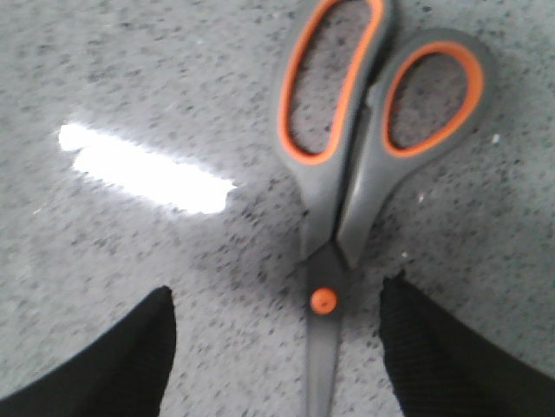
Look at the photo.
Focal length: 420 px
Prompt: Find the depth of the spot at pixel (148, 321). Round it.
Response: Roughly 9 cm.

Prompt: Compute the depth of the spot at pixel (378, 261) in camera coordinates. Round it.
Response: Roughly 17 cm.

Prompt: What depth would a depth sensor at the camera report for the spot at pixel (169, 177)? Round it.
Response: Roughly 17 cm.

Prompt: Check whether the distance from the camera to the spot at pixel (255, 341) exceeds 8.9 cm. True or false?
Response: True.

